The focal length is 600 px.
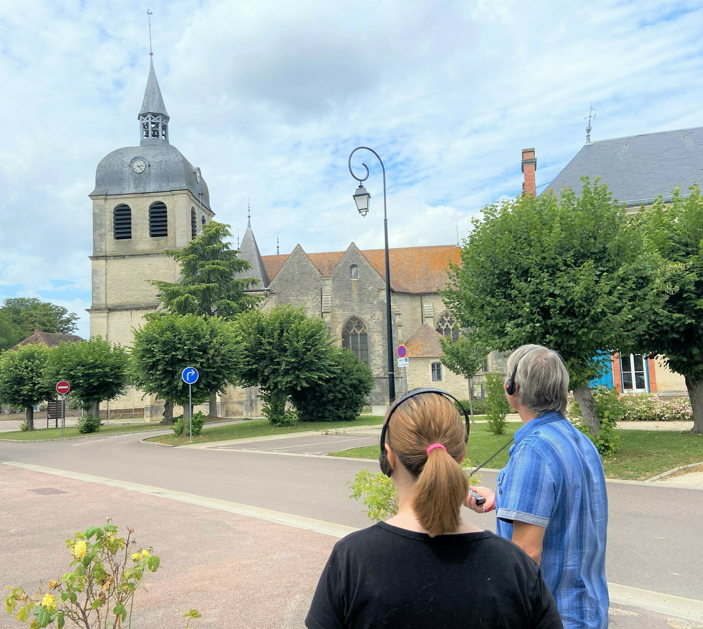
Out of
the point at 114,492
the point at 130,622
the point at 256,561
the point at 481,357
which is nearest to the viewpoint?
the point at 130,622

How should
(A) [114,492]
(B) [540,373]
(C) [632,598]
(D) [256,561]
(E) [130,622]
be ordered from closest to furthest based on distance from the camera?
1. (B) [540,373]
2. (E) [130,622]
3. (C) [632,598]
4. (D) [256,561]
5. (A) [114,492]

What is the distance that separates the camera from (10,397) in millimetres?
33770

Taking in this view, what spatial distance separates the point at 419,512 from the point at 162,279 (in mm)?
44914

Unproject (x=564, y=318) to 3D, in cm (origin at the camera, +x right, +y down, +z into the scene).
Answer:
(421, 8, 1181)

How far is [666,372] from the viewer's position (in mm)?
27807

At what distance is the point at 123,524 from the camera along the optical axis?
25.7 ft

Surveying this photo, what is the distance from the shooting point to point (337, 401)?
2949 centimetres

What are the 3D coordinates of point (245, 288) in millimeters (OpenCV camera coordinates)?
(-6833, -1644, 38137)

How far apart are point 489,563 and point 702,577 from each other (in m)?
5.21

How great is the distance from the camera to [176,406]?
134 feet

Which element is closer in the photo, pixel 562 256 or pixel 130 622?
pixel 130 622

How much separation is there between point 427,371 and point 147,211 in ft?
77.8

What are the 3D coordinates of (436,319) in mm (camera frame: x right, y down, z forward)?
(6163, 331, 43150)

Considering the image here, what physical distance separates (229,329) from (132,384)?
1096cm

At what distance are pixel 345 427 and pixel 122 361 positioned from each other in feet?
45.9

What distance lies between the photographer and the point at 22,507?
9.54m

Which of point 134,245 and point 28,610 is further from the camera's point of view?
point 134,245

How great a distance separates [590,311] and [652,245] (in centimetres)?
423

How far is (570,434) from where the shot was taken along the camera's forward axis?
2.27 meters

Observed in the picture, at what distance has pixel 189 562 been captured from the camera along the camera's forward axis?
6112mm

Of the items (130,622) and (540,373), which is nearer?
(540,373)

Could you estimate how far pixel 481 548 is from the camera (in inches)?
61.9
